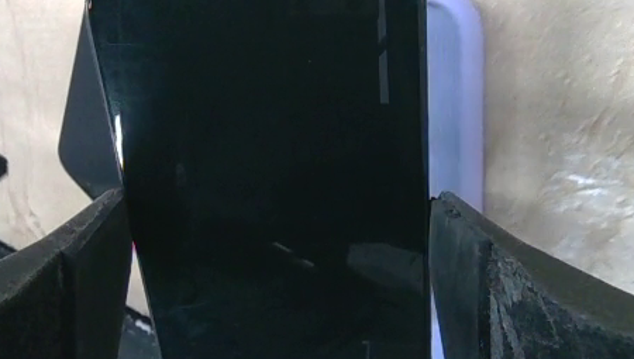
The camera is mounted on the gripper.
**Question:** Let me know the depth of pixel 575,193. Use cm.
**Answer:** 17 cm

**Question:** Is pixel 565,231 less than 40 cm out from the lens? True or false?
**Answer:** true

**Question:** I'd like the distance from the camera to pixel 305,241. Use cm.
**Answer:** 15 cm

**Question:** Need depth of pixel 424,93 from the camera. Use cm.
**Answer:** 13 cm

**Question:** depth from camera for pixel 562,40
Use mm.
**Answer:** 159 mm

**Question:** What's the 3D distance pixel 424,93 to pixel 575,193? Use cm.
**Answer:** 7 cm

